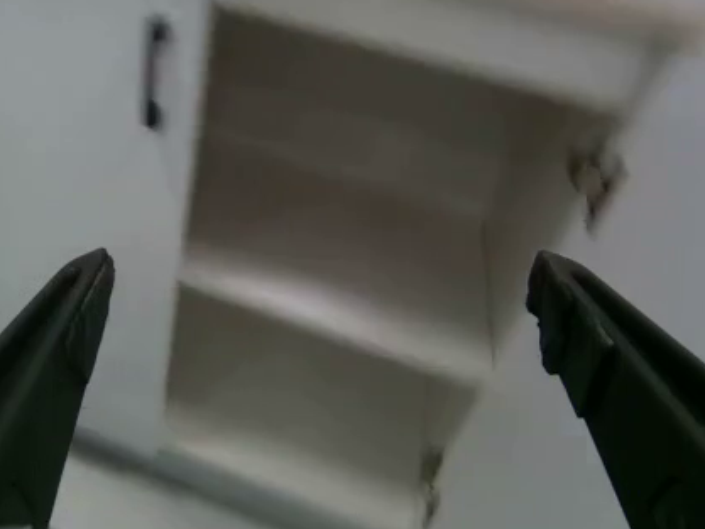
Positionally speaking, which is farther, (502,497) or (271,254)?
(271,254)

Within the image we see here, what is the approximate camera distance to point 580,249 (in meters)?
0.501

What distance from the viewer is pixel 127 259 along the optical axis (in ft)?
1.979

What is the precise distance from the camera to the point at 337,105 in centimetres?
92.0

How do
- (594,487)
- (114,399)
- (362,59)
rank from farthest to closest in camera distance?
(362,59) > (114,399) > (594,487)

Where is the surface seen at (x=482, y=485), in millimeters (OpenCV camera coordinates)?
(128, 224, 570)

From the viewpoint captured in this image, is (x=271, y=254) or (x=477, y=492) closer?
(x=477, y=492)

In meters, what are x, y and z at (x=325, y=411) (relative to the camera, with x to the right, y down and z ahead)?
(-0.045, 0.230, 0.857)

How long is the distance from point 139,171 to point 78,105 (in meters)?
0.089

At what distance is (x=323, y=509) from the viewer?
73.7cm

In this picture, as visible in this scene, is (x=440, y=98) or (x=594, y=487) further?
(x=440, y=98)

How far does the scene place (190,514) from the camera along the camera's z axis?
2.626ft

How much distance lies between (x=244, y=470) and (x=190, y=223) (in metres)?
0.348

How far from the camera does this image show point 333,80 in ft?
2.955

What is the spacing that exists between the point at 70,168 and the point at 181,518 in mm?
538

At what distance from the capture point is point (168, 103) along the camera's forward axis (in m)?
0.521

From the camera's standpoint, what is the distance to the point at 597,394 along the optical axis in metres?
0.104

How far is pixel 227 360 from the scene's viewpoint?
35.04 inches

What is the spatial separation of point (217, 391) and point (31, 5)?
570mm

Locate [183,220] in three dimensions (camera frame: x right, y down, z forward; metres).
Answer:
(-0.182, -0.047, 0.575)

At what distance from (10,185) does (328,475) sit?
55.7 centimetres

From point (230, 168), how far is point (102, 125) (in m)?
0.360

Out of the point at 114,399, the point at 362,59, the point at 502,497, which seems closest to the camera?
the point at 502,497
